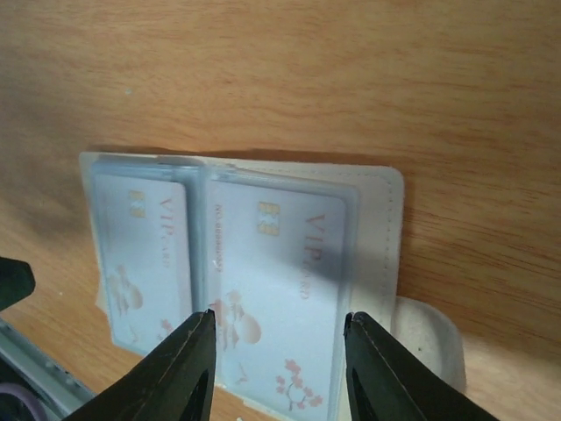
straight-line distance the surface at <513, 267> to the surface at <403, 267> (cm) ... 2.9
camera range to the surface at <513, 267> (cm) ... 9.1
camera range to the surface at <547, 165> (cm) ... 8.3
the surface at <58, 50> camera depth (cm) ... 17.3
the surface at <252, 386> z-depth (cm) ... 13.9
camera depth of the surface at <331, 69> (cm) ... 10.5
the surface at <230, 322>-the surface at <403, 267> closer to camera ... surface at <403, 267>
